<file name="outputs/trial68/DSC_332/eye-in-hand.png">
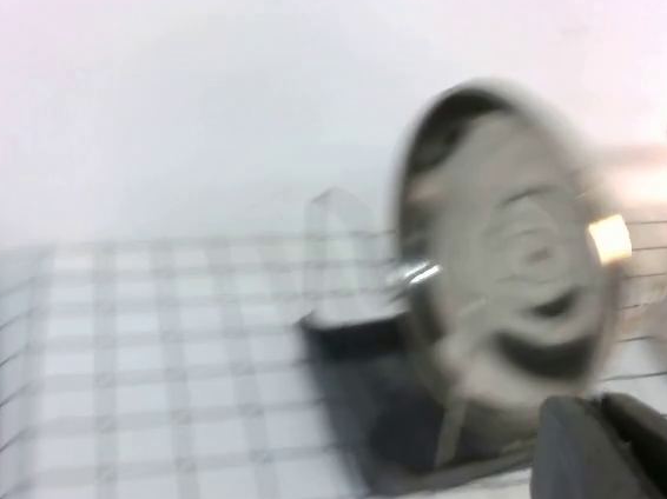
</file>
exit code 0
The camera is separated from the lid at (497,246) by 43 cm.
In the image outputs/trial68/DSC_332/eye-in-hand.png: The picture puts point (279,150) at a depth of 58 cm.
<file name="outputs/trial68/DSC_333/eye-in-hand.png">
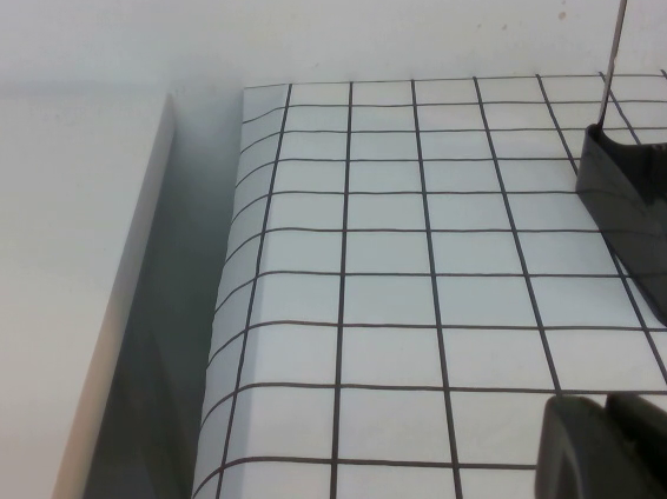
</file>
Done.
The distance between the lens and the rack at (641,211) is 35 cm.
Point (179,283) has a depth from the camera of 66 cm.
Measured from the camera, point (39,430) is 30 cm away.
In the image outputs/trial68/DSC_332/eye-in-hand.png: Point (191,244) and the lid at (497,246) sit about 27 cm from each other.
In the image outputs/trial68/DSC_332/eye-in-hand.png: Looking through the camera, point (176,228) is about 60 cm away.
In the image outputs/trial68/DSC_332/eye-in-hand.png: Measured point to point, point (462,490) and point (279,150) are 30 cm apart.
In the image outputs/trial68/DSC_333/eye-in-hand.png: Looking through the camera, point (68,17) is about 52 cm away.
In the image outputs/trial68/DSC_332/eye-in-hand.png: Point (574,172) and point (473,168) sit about 8 cm from each other.
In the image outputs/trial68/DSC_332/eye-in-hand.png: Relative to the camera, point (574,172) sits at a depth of 38 cm.
